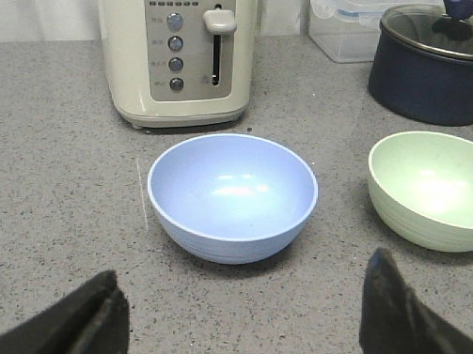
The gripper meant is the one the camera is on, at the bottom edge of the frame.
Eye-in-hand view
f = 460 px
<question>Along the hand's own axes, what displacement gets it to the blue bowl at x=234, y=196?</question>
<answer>Left 14 mm, down 65 mm and forward 294 mm.</answer>
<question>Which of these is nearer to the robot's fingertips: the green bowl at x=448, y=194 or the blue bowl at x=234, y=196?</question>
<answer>The blue bowl.</answer>
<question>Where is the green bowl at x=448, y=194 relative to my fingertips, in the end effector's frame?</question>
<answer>Right 188 mm, down 73 mm and forward 320 mm.</answer>
